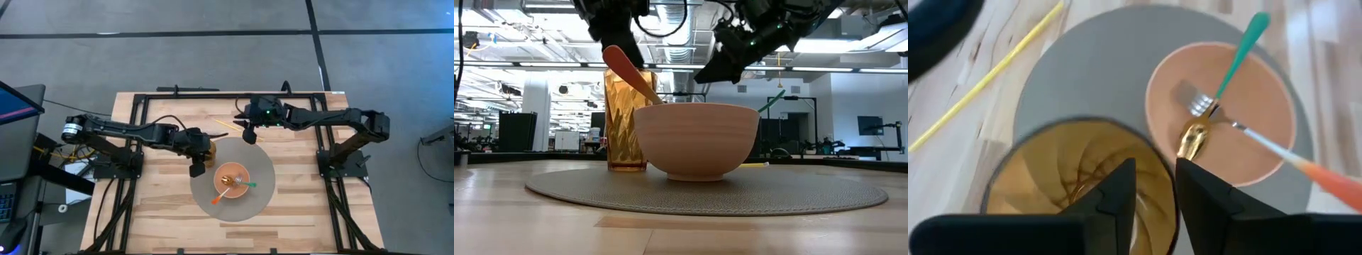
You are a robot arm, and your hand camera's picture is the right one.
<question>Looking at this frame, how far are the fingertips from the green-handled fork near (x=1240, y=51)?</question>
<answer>198 mm.</answer>
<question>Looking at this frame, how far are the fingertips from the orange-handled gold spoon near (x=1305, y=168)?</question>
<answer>166 mm.</answer>
